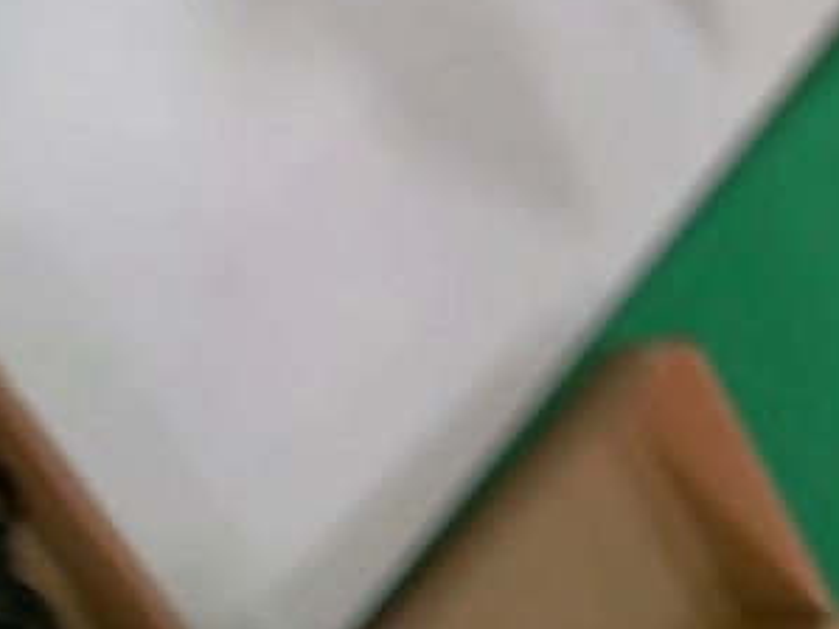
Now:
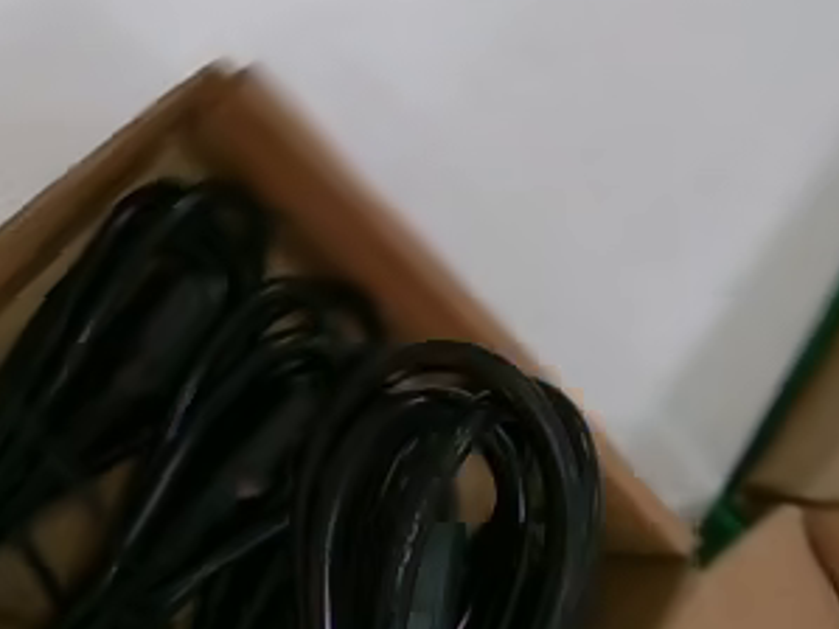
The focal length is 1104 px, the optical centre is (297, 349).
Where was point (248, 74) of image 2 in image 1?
out of view
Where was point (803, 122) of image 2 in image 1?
[442, 371]
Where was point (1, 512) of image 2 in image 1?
out of view
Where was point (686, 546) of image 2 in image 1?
out of view
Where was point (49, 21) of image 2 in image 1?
out of view
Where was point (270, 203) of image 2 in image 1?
out of view
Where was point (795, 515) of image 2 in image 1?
out of view
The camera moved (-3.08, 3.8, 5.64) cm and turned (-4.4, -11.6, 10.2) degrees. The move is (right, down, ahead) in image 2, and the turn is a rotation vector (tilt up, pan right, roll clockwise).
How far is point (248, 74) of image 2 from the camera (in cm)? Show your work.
Same point in image 1: out of view, so can't triangulate
Estimated depth ~ 26.3 cm
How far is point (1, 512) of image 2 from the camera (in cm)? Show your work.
Same point in image 1: out of view, so can't triangulate
Estimated depth ~ 26.0 cm
